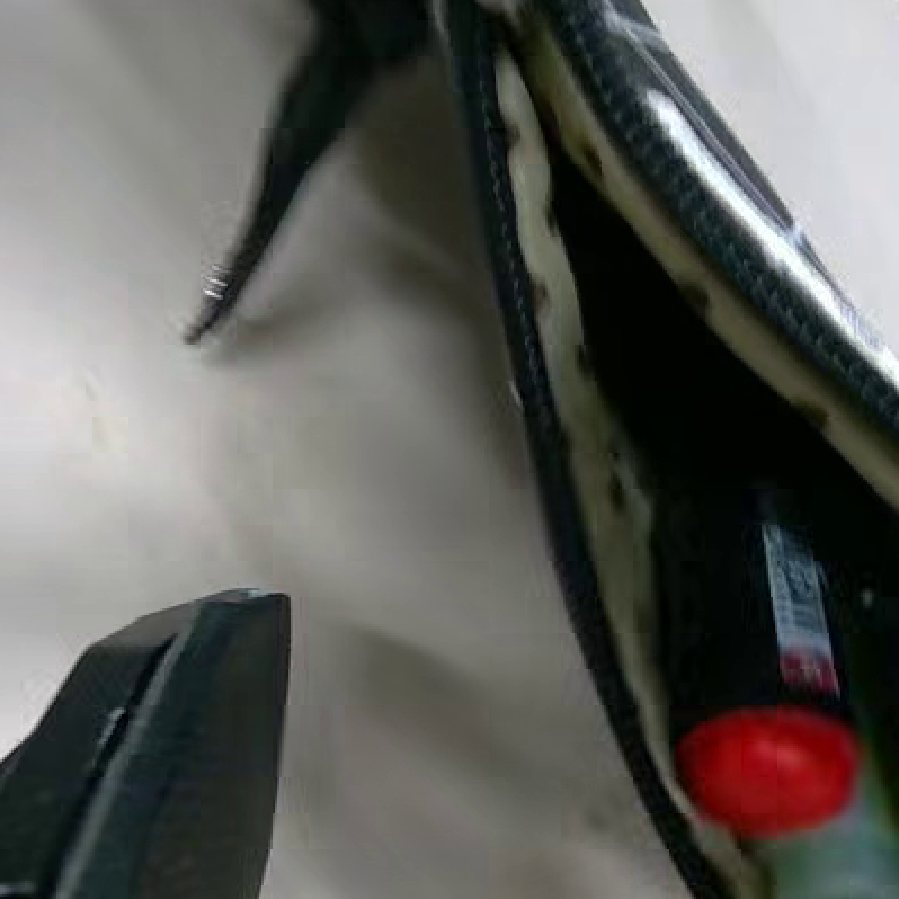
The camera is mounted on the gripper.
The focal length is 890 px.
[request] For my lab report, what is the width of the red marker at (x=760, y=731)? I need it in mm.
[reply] 17 millimeters
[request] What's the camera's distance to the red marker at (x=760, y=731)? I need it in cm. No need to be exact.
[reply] 8 centimeters
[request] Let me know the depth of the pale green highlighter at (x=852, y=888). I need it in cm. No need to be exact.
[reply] 9 centimeters
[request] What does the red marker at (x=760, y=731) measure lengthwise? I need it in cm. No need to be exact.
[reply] 3 centimeters
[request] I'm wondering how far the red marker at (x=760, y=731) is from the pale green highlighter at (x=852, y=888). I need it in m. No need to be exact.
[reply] 0.02 meters
